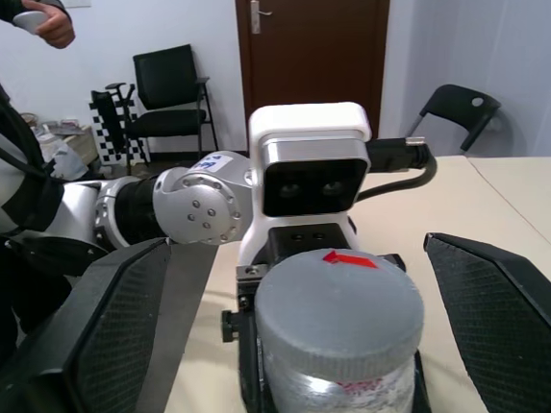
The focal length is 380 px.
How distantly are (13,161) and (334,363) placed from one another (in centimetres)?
24.9

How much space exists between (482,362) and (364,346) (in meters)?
0.02

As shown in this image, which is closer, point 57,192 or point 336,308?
point 336,308

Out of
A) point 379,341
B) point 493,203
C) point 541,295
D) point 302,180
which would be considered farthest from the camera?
point 493,203

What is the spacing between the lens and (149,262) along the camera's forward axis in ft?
0.28

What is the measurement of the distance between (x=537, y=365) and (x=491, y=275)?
0.70 inches

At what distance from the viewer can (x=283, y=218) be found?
0.570 feet

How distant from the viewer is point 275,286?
10.4 centimetres

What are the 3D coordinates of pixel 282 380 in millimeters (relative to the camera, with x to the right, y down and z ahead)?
(2, 44, 94)

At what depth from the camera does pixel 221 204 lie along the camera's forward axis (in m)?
0.25

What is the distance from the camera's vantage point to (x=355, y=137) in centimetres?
14.3

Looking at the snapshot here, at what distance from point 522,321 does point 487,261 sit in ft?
0.05

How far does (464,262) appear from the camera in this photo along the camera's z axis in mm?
84

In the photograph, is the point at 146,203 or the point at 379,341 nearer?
the point at 379,341

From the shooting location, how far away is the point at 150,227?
0.893 feet

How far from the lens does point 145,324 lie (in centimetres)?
8.0

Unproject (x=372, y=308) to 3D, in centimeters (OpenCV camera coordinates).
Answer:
(2.5, 2.6, 9.6)

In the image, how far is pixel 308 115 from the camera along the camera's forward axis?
0.14m

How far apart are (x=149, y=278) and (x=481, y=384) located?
75mm

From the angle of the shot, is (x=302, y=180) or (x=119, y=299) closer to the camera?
(x=119, y=299)

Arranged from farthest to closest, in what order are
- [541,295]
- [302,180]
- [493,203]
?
[493,203]
[302,180]
[541,295]

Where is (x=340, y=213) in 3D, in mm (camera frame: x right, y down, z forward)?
(30, 3, 174)

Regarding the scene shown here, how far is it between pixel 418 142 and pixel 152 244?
12.3 centimetres
